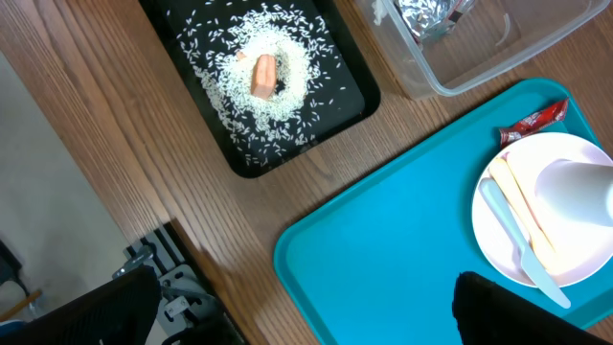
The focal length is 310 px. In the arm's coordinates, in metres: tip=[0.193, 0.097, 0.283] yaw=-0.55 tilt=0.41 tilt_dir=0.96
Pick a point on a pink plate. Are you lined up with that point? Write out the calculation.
Pink plate: pixel (581, 240)
Going straight down, the gripper lands at: (300, 190)
Offset right in the picture ≈ 0.346 m
Offset up in the picture ≈ -0.055 m
Picture right, in the arm's axes = (cos(yaw), sin(yaw)) = (cos(-0.55), sin(-0.55)) = (0.853, -0.523)
Picture up, in the arm's axes = (-sin(yaw), cos(yaw)) = (0.523, 0.853)
Move = offset right * picture right + offset up * picture up = 0.346 * (0.853, -0.523) + (-0.055) * (0.523, 0.853) = (0.266, -0.228) m
New position = tip + move = (0.193, 0.097) + (0.266, -0.228) = (0.459, -0.131) m
Distance to move = sqrt(0.266^2 + (-0.228)^2) = 0.350 m
Lined up (within 0.02 m)? 0.350 >= 0.02, so no
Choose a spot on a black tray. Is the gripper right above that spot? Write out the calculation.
Black tray: pixel (354, 105)
Going straight down, the gripper lands at: (300, 190)
Offset right in the picture ≈ 0.065 m
Offset up in the picture ≈ 0.105 m
Picture right, in the arm's axes = (cos(yaw), sin(yaw)) = (cos(-0.55), sin(-0.55)) = (0.853, -0.523)
Picture up, in the arm's axes = (-sin(yaw), cos(yaw)) = (0.523, 0.853)
Move = offset right * picture right + offset up * picture up = 0.065 * (0.853, -0.523) + 0.105 * (0.523, 0.853) = (0.110, 0.056) m
New position = tip + move = (0.193, 0.097) + (0.110, 0.056) = (0.303, 0.153) m
Distance to move = sqrt(0.110^2 + 0.056^2) = 0.123 m
Lined up (within 0.02 m)? 0.123 >= 0.02, so no
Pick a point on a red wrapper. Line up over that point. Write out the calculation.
Red wrapper: pixel (548, 116)
Going straight down, the gripper lands at: (300, 190)
Offset right in the picture ≈ 0.295 m
Offset up in the picture ≈ 0.094 m
Picture right, in the arm's axes = (cos(yaw), sin(yaw)) = (cos(-0.55), sin(-0.55)) = (0.853, -0.523)
Picture up, in the arm's axes = (-sin(yaw), cos(yaw)) = (0.523, 0.853)
Move = offset right * picture right + offset up * picture up = 0.295 * (0.853, -0.523) + 0.094 * (0.523, 0.853) = (0.301, -0.074) m
New position = tip + move = (0.193, 0.097) + (0.301, -0.074) = (0.494, 0.023) m
Distance to move = sqrt(0.301^2 + (-0.074)^2) = 0.310 m
Already lined up (within 0.02 m)? 0.310 >= 0.02, so no
